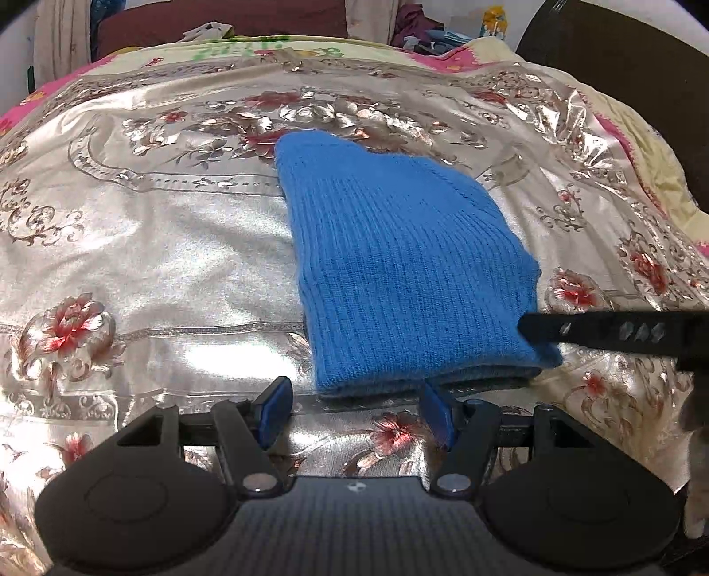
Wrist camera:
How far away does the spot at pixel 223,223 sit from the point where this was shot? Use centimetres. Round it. roughly 24cm
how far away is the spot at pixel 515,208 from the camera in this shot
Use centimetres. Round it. roughly 33cm
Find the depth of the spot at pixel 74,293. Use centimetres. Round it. roughly 18cm
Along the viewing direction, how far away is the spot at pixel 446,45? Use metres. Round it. roughly 1.17m
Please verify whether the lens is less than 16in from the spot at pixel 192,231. yes
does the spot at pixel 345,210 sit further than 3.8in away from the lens yes
